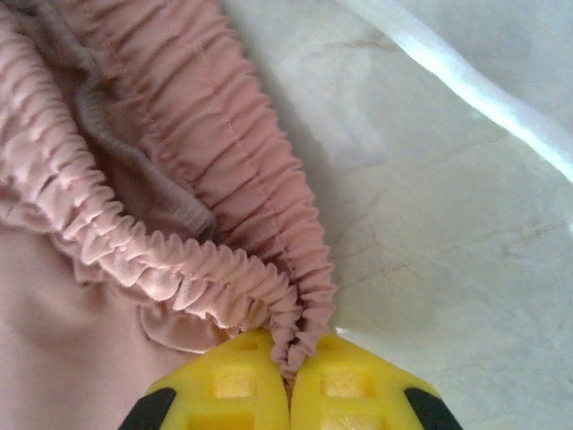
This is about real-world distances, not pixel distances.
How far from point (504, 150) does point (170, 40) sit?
7.4 cm

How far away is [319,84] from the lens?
0.251ft

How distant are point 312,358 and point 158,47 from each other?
0.08m

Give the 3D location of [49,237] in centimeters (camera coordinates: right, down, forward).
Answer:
(-6.7, 0.6, 10.0)

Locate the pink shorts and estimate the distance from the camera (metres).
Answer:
[179, 260], 0.080 metres

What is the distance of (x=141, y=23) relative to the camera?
7.8 cm

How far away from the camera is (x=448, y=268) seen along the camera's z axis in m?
0.08

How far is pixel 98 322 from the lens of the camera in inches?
4.22

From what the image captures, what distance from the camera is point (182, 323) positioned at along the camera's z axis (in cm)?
9.8

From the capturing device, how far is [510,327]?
0.08 meters

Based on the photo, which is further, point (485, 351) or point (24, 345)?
point (24, 345)

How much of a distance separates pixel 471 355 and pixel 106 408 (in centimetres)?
11.4

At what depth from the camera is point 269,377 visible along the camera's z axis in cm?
6.7

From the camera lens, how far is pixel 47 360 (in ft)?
0.37

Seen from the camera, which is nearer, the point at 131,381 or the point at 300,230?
the point at 300,230

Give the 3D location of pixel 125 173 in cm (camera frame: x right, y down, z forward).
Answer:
(-3.9, -1.1, 8.8)

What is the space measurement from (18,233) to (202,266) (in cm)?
6.2
